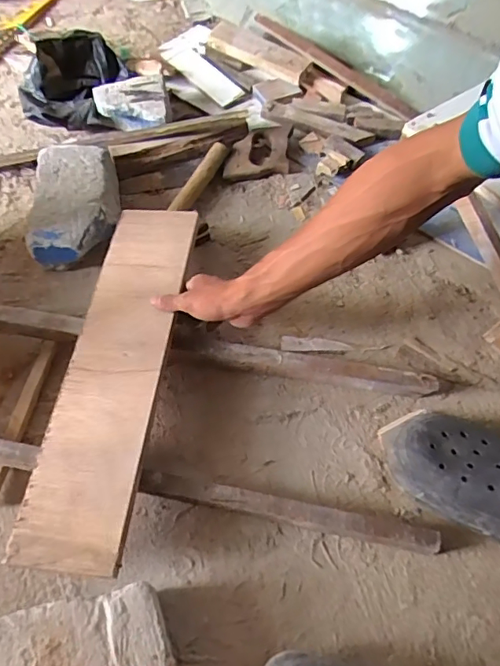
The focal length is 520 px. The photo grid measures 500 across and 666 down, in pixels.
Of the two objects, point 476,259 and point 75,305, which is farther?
point 476,259

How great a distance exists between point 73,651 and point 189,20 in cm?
124.0

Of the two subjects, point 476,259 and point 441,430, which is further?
point 476,259

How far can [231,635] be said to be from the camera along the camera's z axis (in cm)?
53.7

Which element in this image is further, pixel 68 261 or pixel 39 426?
pixel 68 261

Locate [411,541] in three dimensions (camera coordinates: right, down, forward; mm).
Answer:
(176, 227, 561)

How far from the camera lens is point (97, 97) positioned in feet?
2.920

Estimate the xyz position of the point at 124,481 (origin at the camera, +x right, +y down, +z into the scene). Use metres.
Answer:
(-0.133, 0.158, 0.545)

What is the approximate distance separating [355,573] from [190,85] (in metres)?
0.892

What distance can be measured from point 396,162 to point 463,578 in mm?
452

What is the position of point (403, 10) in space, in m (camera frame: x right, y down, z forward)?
(0.294, -0.617, 0.986)

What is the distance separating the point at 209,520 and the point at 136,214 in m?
0.432

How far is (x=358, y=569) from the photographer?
0.574 meters

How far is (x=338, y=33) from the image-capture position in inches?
41.03

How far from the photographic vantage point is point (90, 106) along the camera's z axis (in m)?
0.899

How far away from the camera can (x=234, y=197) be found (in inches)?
34.30

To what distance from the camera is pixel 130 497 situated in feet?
1.757

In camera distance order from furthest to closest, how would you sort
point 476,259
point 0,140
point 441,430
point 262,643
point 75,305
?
point 0,140
point 476,259
point 75,305
point 441,430
point 262,643

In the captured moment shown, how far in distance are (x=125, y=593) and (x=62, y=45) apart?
903 mm

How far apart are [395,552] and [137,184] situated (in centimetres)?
67.2

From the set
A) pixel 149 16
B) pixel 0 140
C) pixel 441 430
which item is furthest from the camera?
pixel 149 16

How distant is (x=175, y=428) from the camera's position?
2.123ft

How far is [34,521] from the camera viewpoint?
0.526 m
